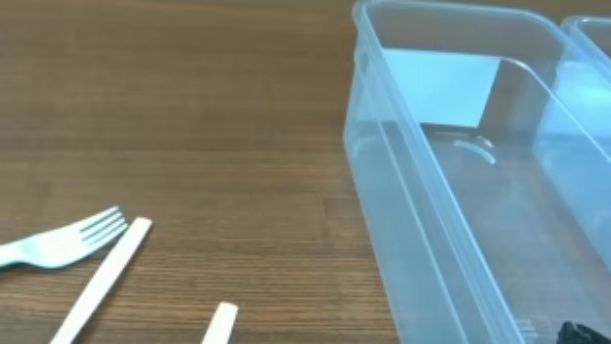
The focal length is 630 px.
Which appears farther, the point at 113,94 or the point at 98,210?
the point at 113,94

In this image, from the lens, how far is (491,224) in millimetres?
397

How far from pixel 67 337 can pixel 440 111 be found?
0.293 m

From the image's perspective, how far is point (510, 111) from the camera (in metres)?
0.455

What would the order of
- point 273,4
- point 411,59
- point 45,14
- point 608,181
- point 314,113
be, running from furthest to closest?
point 273,4 > point 45,14 > point 314,113 > point 411,59 > point 608,181

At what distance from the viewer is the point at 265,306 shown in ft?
1.049

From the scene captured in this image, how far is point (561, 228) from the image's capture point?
1.333 feet

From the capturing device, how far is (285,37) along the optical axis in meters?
0.566

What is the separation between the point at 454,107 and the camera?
45.6 centimetres

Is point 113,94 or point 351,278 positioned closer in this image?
point 351,278

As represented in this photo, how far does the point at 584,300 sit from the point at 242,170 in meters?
0.209

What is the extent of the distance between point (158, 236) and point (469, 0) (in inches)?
16.95

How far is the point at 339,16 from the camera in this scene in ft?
2.042

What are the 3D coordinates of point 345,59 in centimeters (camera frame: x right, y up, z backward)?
(3.4, 9.9, -55.1)

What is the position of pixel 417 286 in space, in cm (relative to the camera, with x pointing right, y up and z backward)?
(4.9, -5.1, -29.2)

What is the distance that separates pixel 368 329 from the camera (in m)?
0.320

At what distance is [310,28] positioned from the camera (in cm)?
59.3

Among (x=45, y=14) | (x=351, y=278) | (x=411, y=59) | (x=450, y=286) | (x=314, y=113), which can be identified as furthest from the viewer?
(x=45, y=14)

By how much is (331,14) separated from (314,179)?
0.270m

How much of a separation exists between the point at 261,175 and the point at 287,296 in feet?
0.322

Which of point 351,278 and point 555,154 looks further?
point 555,154

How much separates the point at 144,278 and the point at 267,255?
6.8 centimetres

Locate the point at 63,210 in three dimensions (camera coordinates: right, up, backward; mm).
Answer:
(-137, -22, -350)
